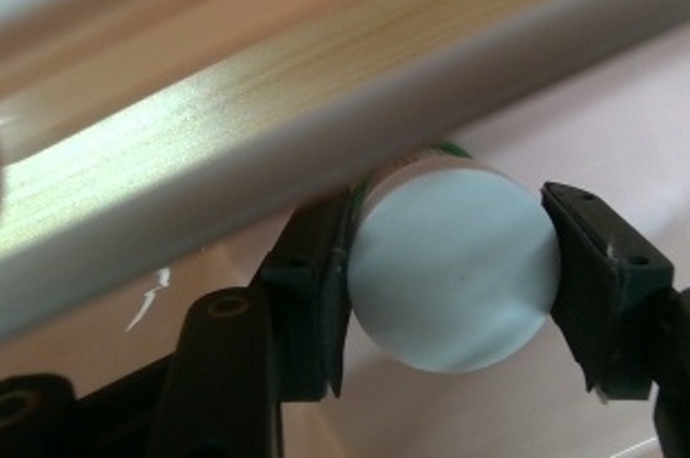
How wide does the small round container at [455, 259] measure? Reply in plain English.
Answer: About 4.0cm, judging by the image.
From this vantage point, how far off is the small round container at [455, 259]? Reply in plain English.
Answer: Roughly 8.7cm from the viewpoint.
